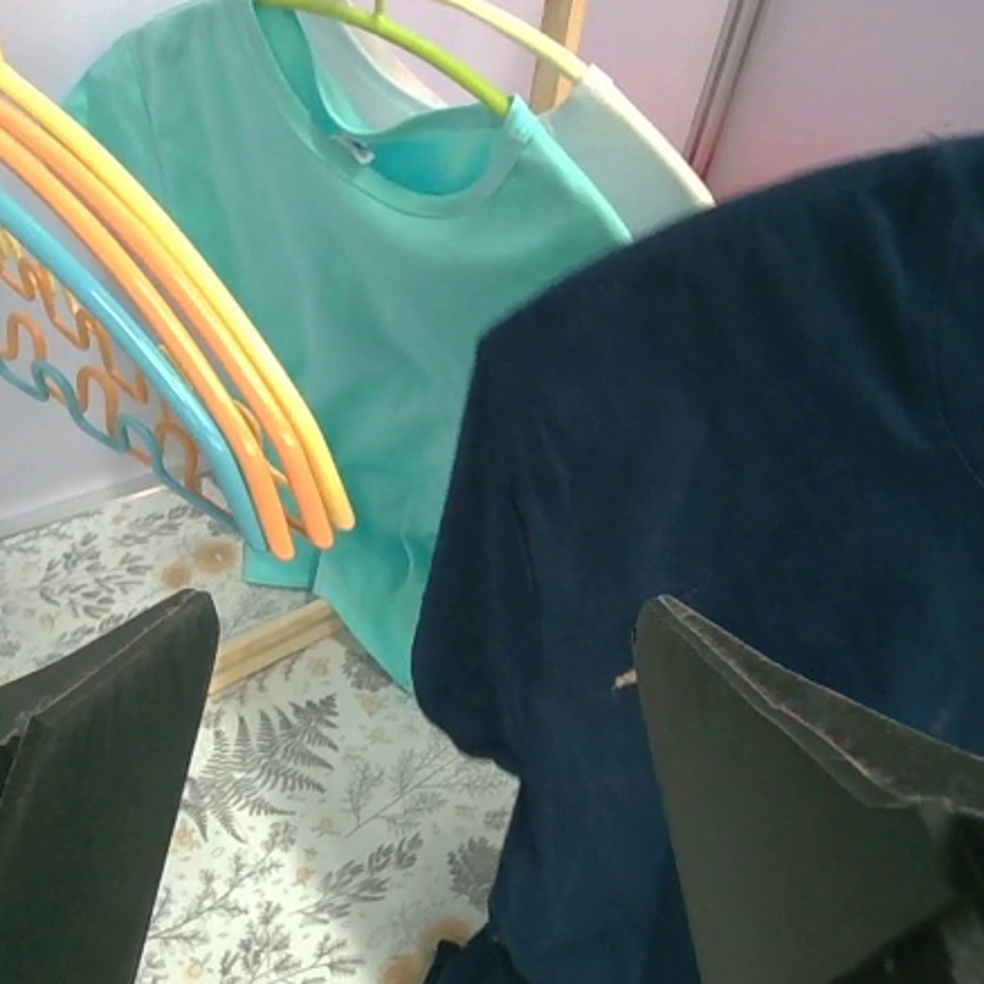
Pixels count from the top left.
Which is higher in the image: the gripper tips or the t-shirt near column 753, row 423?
The t-shirt near column 753, row 423
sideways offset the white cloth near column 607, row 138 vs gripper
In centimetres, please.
Right by 9.7 cm
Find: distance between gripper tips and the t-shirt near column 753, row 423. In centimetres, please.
21.2 cm
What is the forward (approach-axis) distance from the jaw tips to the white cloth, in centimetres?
37.5 cm
